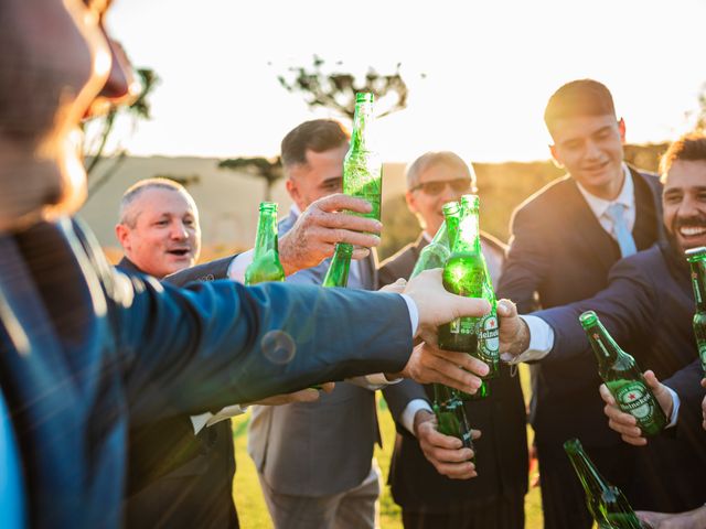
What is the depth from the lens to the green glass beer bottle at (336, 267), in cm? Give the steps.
Edge pixels: (344, 243), (333, 287)
Actual size across the line of sight ~ 17.1 cm
Size in the image = sqrt((344 - 333)**2 + (287 - 243)**2) = 45 px
Focal length ~ 610 px
Distance = focal length * actual size / size in the image = 610 * 17.1 / 45 = 231.8 cm
